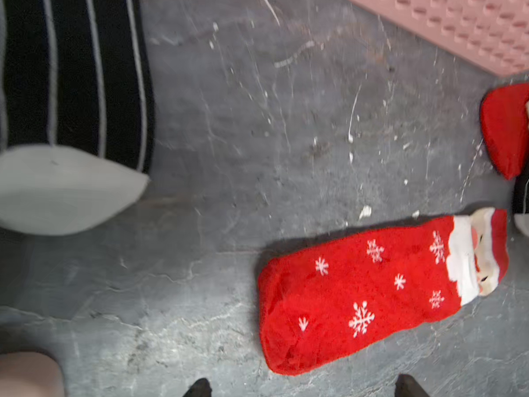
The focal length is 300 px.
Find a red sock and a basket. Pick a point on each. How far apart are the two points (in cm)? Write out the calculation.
Red sock: at (377, 282), depth ≈ 21.5 cm
Basket: at (515, 23), depth ≈ 20.2 cm
Difference across the image ≈ 19.0 cm
Depth difference = 21.5 - 20.2 = 1.3 cm
Straight-line distance = √(difference across the image² + depth difference²) = √(19.0² + 1.3²) = 19.0 cm
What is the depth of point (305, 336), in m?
0.194
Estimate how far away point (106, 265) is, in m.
0.149
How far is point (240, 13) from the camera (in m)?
0.170
